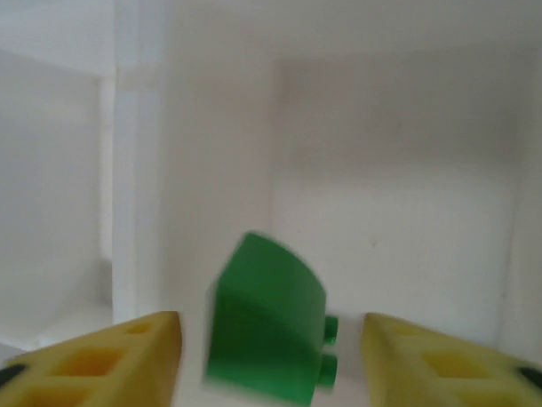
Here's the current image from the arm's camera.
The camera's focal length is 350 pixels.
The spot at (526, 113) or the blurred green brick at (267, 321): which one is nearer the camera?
the blurred green brick at (267, 321)
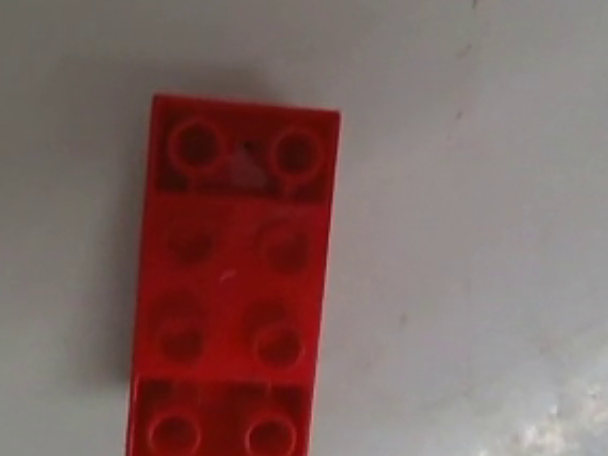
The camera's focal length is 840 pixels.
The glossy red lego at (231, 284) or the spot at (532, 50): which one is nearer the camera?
the glossy red lego at (231, 284)
